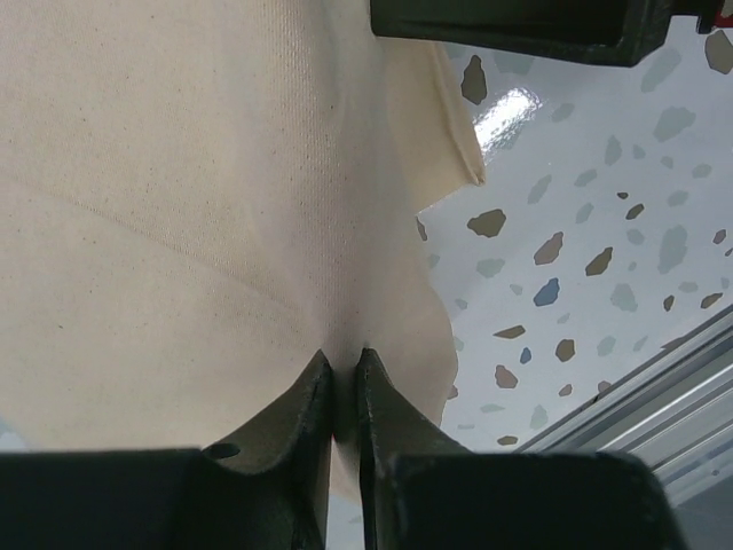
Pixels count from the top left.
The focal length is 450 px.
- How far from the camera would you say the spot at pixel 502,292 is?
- 24.9 cm.
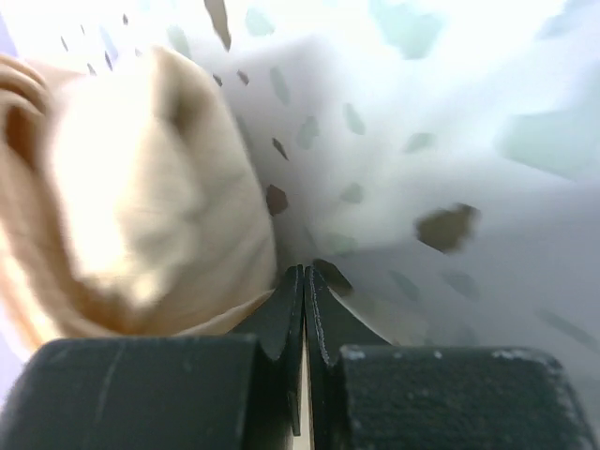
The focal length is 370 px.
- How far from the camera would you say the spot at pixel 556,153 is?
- 6.2 cm.
